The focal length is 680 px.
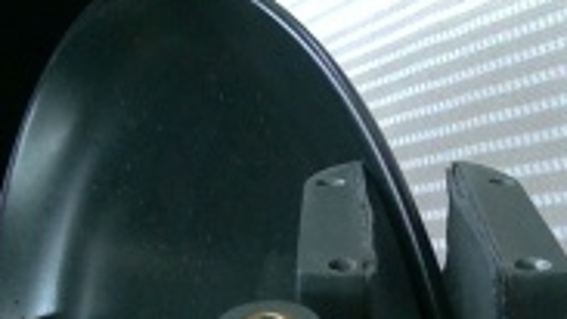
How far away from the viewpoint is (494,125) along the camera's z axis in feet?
0.84

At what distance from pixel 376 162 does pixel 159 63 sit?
0.12m

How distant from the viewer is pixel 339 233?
82mm

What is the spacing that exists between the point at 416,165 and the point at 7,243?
16.4 centimetres

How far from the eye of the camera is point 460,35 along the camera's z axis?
298mm

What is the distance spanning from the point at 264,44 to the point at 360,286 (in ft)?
0.30

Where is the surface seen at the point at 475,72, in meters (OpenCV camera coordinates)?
(0.081, -0.037, 0.279)

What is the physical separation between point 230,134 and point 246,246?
0.099ft

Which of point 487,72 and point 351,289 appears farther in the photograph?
point 487,72

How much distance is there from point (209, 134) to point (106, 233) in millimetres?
64

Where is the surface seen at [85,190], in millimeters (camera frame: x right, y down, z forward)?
(-68, 11, 241)

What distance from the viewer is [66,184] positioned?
9.79 inches

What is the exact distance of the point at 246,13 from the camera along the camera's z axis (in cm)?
15.5

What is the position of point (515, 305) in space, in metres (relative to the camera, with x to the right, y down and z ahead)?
(0.025, 0.016, 0.071)

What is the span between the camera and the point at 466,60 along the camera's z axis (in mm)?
287

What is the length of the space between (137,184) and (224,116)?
0.05m

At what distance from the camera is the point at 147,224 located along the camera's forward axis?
213mm

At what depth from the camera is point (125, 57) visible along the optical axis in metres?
0.21

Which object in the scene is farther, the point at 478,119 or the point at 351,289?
the point at 478,119

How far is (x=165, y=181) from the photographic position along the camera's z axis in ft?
0.67
